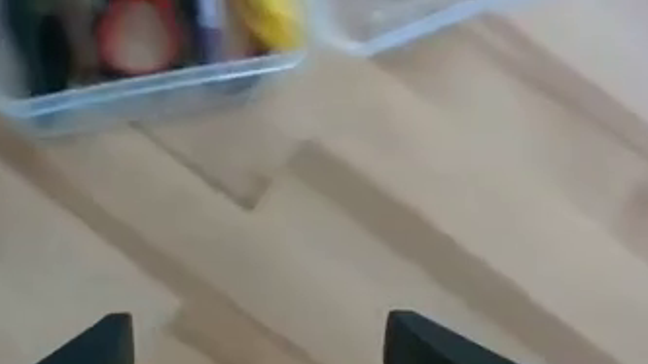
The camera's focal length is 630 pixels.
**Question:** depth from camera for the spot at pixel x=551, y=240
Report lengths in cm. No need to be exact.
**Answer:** Roughly 29cm.

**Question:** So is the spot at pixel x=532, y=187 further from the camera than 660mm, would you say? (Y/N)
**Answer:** N

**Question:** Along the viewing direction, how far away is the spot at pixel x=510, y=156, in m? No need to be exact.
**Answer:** Its depth is about 0.30m.

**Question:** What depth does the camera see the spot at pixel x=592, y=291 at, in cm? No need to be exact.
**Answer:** 29cm from the camera.

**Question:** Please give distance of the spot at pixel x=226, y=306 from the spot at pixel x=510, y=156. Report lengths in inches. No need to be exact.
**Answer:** ~6in

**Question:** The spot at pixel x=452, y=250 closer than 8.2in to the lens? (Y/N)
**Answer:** N

